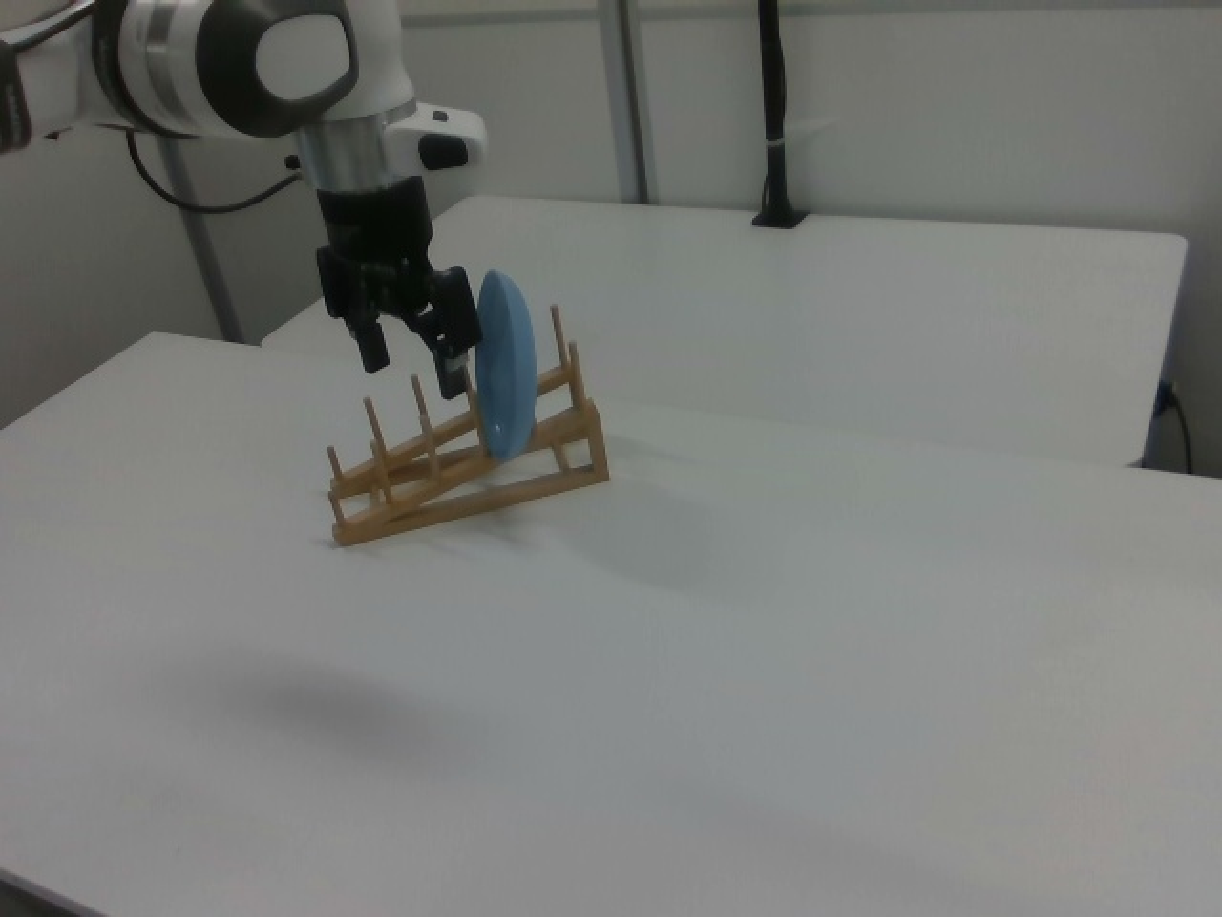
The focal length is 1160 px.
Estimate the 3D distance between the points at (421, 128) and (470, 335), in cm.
14.9
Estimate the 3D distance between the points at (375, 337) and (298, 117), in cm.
24.5
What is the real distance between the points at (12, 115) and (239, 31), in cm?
14.3
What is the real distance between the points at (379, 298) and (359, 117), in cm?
15.0
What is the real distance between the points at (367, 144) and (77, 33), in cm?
18.3
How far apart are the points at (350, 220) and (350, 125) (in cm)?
7.0
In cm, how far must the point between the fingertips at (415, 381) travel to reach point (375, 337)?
5.1
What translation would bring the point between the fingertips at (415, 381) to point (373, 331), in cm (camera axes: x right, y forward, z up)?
-3.5, 1.0, 4.0
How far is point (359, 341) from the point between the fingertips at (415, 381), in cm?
5.5
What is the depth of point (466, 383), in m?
0.877
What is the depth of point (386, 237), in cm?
81.4
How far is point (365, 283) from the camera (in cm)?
86.0
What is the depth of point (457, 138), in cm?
78.8
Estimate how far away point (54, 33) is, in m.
0.699
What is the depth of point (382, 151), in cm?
78.1
